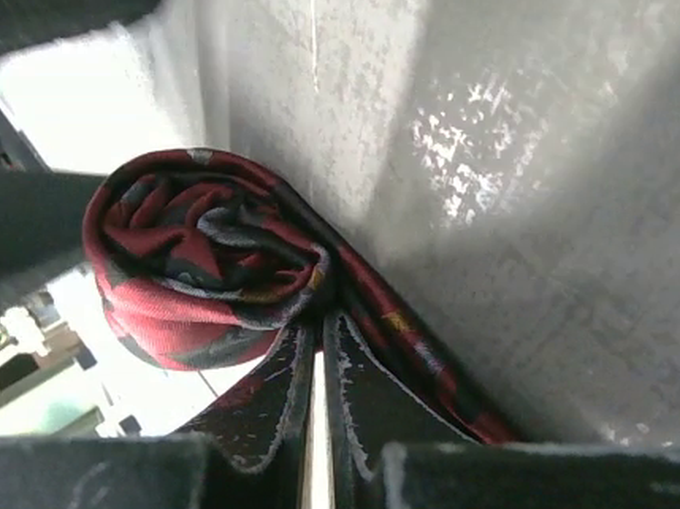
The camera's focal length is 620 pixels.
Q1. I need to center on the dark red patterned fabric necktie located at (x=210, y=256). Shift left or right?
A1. left

